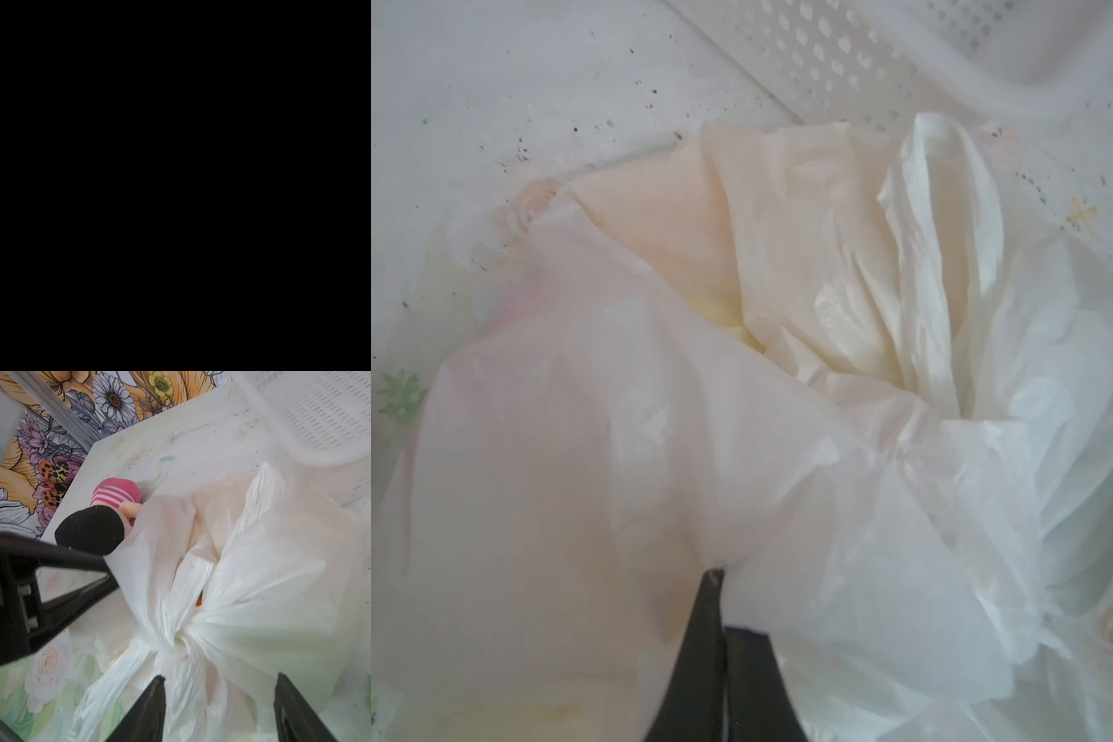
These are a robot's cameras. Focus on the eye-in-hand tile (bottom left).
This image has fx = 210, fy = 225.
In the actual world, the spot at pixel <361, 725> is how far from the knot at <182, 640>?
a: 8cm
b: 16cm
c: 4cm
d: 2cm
b
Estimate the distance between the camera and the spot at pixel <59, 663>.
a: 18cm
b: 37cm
b
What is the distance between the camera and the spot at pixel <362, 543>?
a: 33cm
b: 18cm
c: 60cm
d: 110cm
b
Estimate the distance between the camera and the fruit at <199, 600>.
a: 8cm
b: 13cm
b
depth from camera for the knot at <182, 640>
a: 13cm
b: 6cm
a
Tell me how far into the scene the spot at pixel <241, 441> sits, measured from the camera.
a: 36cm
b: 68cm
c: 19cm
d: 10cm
a
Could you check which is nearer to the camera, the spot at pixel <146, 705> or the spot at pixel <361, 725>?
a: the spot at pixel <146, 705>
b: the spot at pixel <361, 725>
a
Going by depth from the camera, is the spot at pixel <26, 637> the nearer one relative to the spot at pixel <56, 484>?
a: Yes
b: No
a
